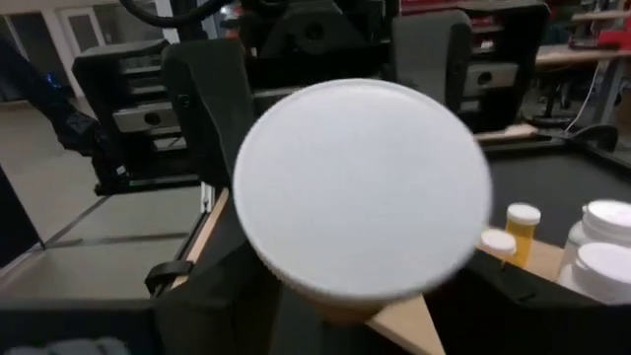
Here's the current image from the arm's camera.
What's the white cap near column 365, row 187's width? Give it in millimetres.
46 mm
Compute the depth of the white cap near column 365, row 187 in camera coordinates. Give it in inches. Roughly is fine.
2 in
